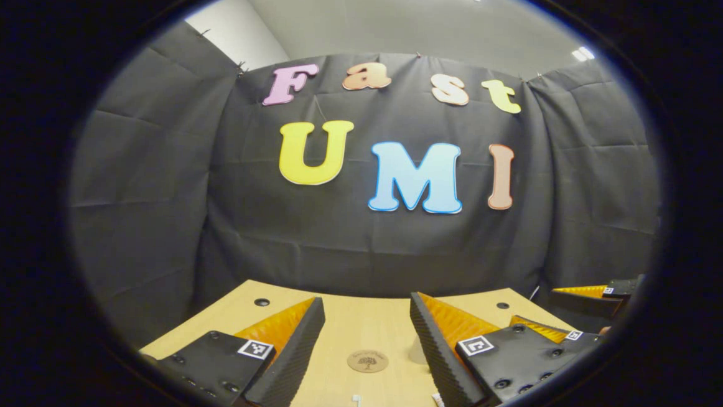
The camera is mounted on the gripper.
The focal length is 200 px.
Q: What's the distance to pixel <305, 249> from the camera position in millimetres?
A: Approximately 873 mm
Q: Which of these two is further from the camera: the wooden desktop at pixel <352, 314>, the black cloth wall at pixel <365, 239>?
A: The black cloth wall
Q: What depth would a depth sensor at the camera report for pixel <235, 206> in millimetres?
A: Approximately 859 mm
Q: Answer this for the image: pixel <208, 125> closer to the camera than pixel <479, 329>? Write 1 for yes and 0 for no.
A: 0
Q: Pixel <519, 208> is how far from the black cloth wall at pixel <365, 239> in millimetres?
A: Approximately 828 mm
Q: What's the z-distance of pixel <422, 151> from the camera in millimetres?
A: Approximately 874 mm
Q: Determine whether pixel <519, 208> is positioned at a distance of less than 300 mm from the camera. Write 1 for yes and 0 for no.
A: 0
